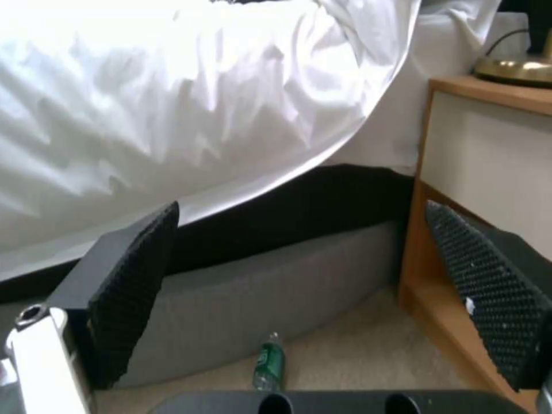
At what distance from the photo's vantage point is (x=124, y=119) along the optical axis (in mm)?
402

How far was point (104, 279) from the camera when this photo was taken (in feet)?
0.25

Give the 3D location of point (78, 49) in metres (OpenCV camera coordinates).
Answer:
(-0.275, -0.165, 0.383)

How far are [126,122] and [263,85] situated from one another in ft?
0.67

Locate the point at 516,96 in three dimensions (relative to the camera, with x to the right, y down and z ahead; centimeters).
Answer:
(35.0, -12.2, 40.3)

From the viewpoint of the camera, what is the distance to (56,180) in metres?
0.41

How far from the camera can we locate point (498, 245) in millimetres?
84

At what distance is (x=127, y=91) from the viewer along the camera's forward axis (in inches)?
15.66

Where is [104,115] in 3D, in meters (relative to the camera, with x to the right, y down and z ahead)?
(-0.247, -0.099, 0.398)

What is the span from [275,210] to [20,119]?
41.8 centimetres

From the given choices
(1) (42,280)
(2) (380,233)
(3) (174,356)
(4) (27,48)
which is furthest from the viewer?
(2) (380,233)

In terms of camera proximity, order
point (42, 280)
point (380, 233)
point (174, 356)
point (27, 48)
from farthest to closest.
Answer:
point (380, 233)
point (174, 356)
point (42, 280)
point (27, 48)

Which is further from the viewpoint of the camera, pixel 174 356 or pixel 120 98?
pixel 174 356

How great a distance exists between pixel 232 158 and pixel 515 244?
0.40 metres

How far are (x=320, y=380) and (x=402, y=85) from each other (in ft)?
1.62

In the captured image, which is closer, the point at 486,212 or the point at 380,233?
the point at 486,212

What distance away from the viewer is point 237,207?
554 mm

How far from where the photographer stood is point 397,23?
0.42m

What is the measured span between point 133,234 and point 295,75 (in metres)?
0.40

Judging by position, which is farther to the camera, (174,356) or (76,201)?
(174,356)

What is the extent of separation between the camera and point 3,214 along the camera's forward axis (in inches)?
16.00

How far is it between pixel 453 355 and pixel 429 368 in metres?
0.06

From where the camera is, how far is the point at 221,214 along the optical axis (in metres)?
0.55
